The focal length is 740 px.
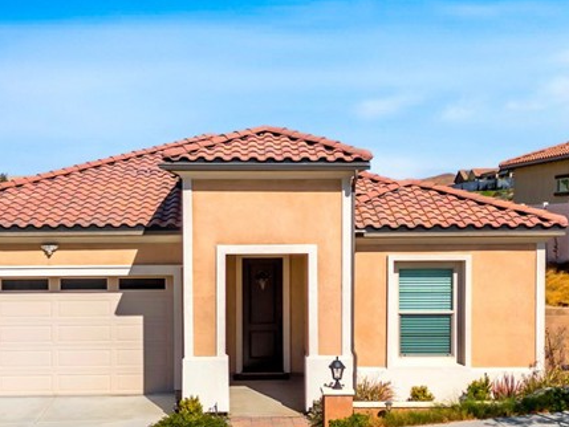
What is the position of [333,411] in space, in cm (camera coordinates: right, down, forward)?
(72, 294, 1089)

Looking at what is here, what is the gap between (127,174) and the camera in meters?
15.7

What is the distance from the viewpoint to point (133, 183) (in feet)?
49.7

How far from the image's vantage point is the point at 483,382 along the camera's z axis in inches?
495

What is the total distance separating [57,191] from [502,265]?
27.7ft

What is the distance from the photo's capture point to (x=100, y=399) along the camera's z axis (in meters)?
12.9

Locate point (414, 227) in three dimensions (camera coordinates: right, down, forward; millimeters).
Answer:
(2197, 250, 12751)

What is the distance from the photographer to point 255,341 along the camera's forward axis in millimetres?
14354

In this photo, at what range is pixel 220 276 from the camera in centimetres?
1160

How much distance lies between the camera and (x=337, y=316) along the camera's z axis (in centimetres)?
1169

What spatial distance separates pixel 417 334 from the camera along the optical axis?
1290 centimetres

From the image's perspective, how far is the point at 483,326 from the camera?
12.8 metres

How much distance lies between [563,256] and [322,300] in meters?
10.3

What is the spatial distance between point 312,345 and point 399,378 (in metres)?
1.91

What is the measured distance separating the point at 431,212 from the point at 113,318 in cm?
601

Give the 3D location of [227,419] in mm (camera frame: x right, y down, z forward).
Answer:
(-891, 3205, 11353)

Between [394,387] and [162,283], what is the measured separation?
4.49 meters

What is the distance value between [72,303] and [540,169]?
22.5 meters
